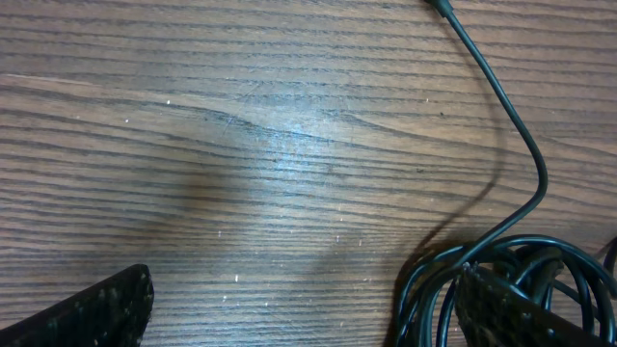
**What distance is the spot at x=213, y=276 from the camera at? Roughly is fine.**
approximately 15 cm

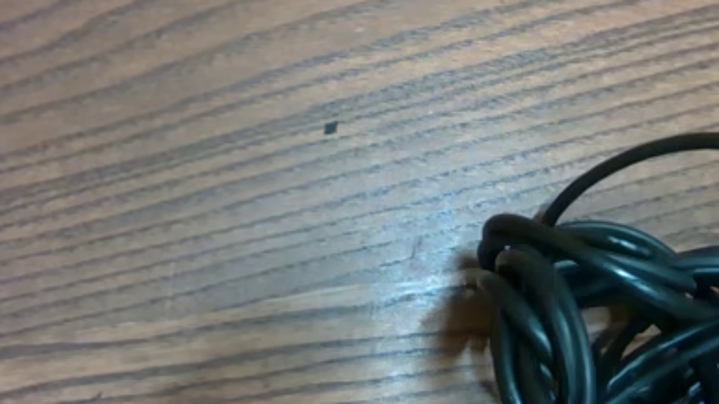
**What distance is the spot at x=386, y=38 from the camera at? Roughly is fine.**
approximately 21 cm

